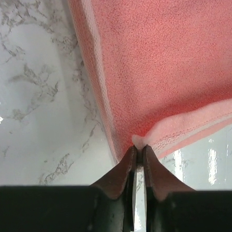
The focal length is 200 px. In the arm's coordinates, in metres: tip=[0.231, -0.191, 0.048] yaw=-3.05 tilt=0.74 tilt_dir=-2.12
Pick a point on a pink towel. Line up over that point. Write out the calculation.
Pink towel: pixel (196, 62)
Where the gripper would land: (139, 151)
Error right in the image ≈ 0.075 m
Error up in the image ≈ 0.061 m
Image right, in the arm's axes = (cos(yaw), sin(yaw)) = (cos(-3.05), sin(-3.05)) = (-0.996, -0.091)
Image up, in the arm's axes = (-sin(yaw), cos(yaw)) = (0.091, -0.996)
Move = error right * image right + error up * image up = 0.075 * (-0.996, -0.091) + 0.061 * (0.091, -0.996) = (-0.069, -0.068) m
New position = tip + move = (0.231, -0.191) + (-0.069, -0.068) = (0.162, -0.259) m
Length of the move = sqrt((-0.069)^2 + (-0.068)^2) = 0.097 m
Lined up before the move (within 0.02 m)? 0.097 >= 0.02, so no
